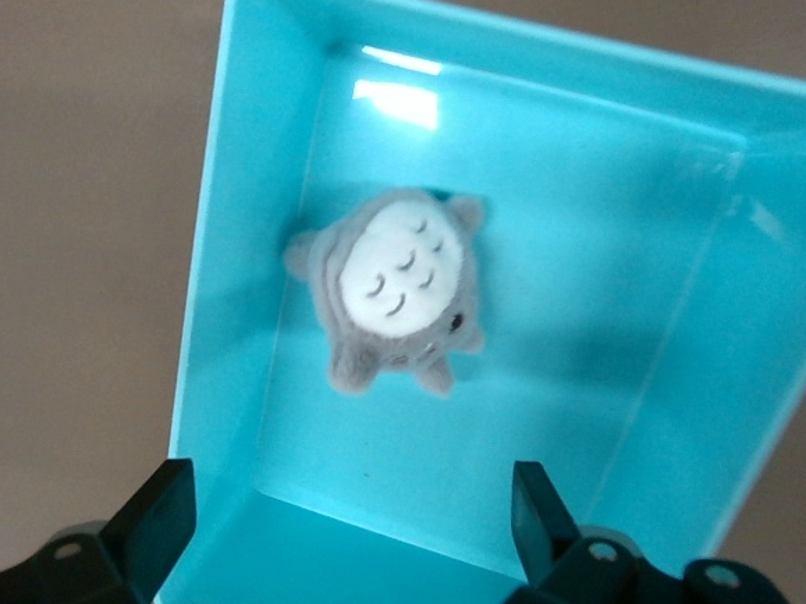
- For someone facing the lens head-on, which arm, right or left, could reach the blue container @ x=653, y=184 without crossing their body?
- Left
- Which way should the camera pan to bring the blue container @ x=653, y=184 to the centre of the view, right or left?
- Right
